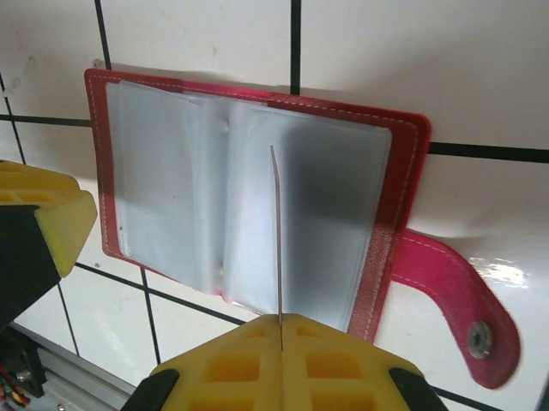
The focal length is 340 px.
Estimate the camera's range to the spot at 383,88.
A. 17 cm
B. 11 cm
C. 25 cm
D. 7 cm
Answer: B
What is the depth value of the open holder located at 402,171?
A. 2 cm
B. 12 cm
C. 3 cm
D. 6 cm
Answer: B
If you measured from the camera, would the spot at 368,330 or the spot at 503,291 be closer?
A. the spot at 503,291
B. the spot at 368,330
Answer: A
What's the distance from my viewpoint to the thin credit card located at 278,230?
A. 24 cm
B. 40 cm
C. 14 cm
Answer: C
Estimate how far from the lens the spot at 252,50 is.
A. 13 cm
B. 23 cm
Answer: A
